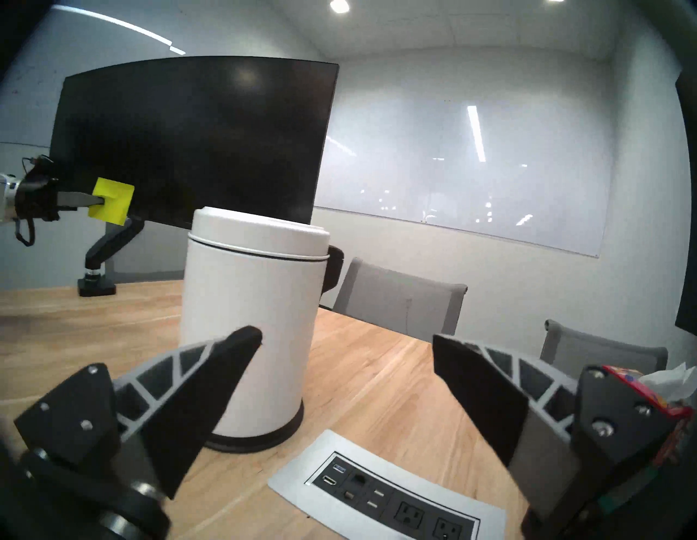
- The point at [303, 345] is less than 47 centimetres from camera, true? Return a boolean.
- True
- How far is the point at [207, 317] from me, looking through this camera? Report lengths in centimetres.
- Roughly 26.0 centimetres.
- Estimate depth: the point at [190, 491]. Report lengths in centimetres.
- Around 20.8 centimetres.
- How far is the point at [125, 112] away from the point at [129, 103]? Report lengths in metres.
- Roughly 0.022 metres in a straight line.
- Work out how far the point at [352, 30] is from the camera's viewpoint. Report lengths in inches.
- It's roughly 92.7 inches from the lens.
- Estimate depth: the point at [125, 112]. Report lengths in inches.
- About 19.4 inches.
